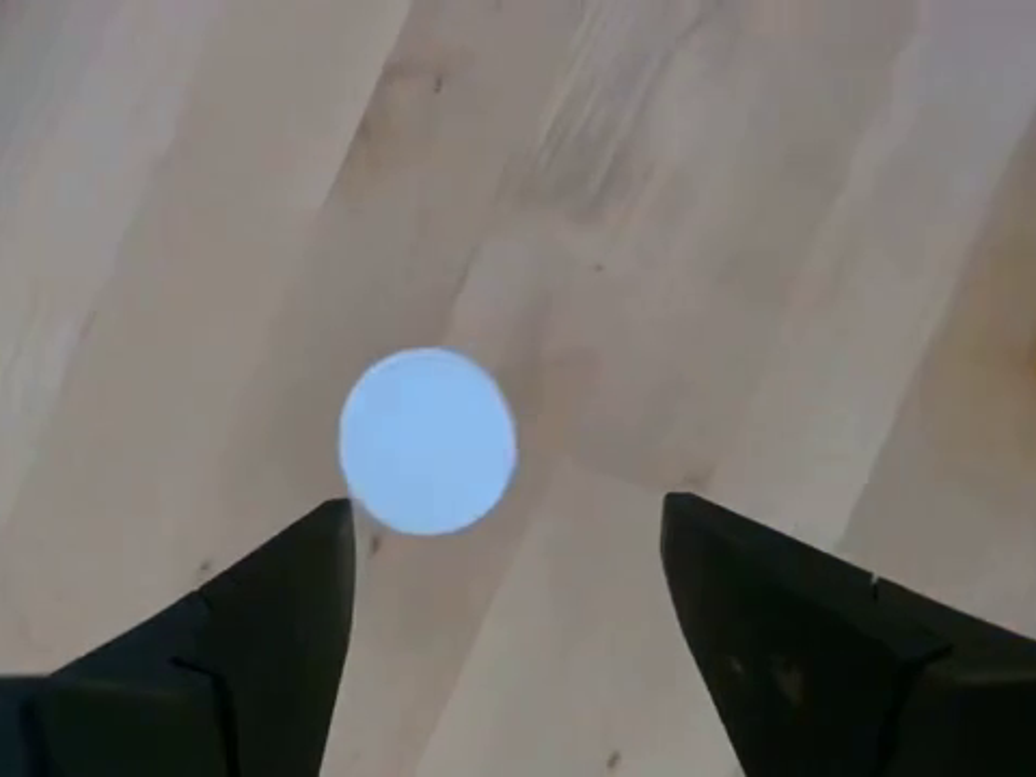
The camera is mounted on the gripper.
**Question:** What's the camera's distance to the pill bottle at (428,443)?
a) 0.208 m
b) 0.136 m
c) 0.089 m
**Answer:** b

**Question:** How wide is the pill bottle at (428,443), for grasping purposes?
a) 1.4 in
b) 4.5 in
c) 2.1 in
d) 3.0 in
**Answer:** a

